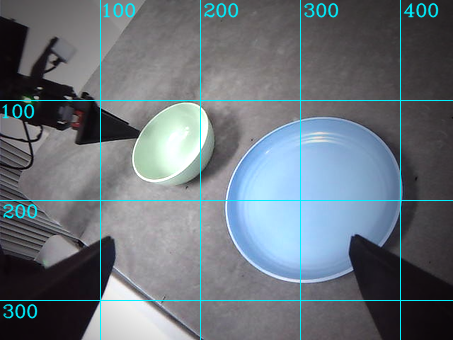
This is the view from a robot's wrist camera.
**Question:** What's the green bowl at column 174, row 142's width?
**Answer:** 134 mm or so.

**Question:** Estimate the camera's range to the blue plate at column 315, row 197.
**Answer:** Roughly 371 mm from the viewpoint.

